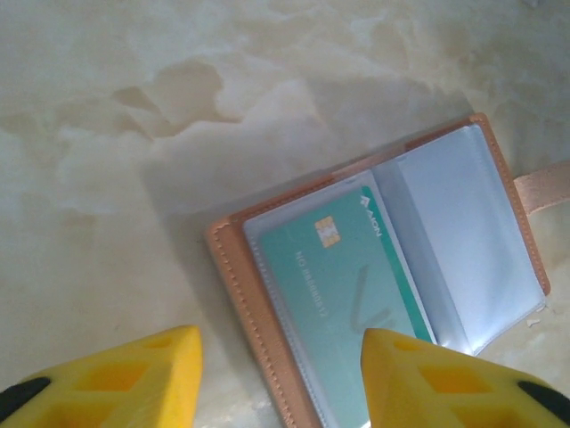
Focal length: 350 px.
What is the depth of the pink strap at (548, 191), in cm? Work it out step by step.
Physical size: about 2.1 cm
Opposite edges: (541, 170), (553, 204)
Apparent size = sqrt((553 - 541)^2 + (204 - 170)^2) = 36 px
Depth = focal length * physical size / apparent size = 350 * 2.1 / 36 = 20.4 cm
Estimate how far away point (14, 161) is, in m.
0.111
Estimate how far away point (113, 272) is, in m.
0.118
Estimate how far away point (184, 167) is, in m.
0.130
